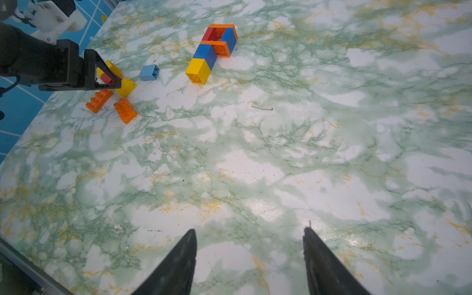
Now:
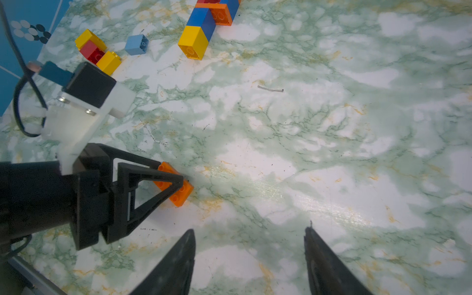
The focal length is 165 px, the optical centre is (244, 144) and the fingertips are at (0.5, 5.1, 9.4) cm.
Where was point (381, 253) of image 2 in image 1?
[355, 242]
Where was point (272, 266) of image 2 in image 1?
[264, 258]
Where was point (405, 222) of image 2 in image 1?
[373, 215]
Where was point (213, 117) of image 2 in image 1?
[214, 131]
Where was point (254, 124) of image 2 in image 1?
[249, 137]
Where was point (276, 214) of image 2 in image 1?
[267, 213]
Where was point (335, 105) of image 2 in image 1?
[314, 121]
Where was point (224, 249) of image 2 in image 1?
[222, 245]
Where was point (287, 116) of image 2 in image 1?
[276, 130]
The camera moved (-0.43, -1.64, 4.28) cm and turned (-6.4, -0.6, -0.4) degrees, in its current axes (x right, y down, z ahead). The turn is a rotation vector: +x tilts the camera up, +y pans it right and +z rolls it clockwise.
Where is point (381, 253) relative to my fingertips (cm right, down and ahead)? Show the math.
Match in image 1: (355, 242)
Lens distortion: small
Without the rotation = (355, 242) rotated by (6.4, 0.6, 0.4) degrees = (350, 220)
Parallax in y = 220 − 253 = -33 px
Pixels from centre = 220 − 144 = 76 px
Depth = (focal length × move down − pixels from centre × move ahead) ÷ parallax = (165 × (-1.64) − 76 × 4.28) ÷ (-33) = (-270.6 − 325.28) ÷ (-33) = -595.88 ÷ (-33) = 18.1 cm
Right of the camera ≈ 15.0 cm
Down from the camera ≈ 11.3 cm
From the fingertips = (right, down, depth) − fingertips = (15.0, 11.3, 18.1) − (0.5, 5.1, 9.4) = (14.5, 6.2, 8.7) cm
Would the fingertips close on that exact spot? no
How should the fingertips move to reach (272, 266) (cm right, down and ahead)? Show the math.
Match in image 1: (264, 258)
Lens distortion: small
Without the rotation = (264, 258) rotated by (6.4, 0.6, 0.4) degrees = (264, 233)
Parallax in y = 233 − 266 = -33 px
Pixels from centre = 233 − 144 = 89 px
Depth = (focal length × move down − pixels from centre × move ahead) ÷ parallax = (165 × (-1.64) − 89 × 4.28) ÷ (-33) = (-270.6 − 380.92) ÷ (-33) = -651.52 ÷ (-33) = 19.7 cm
Right of the camera ≈ 3.3 cm
Down from the camera ≈ 13.6 cm
From the fingertips = (right, down, depth) − fingertips = (3.3, 13.6, 19.7) − (0.5, 5.1, 9.4) = (2.8, 8.5, 10.3) cm
Would the fingertips close on that exact spot? no
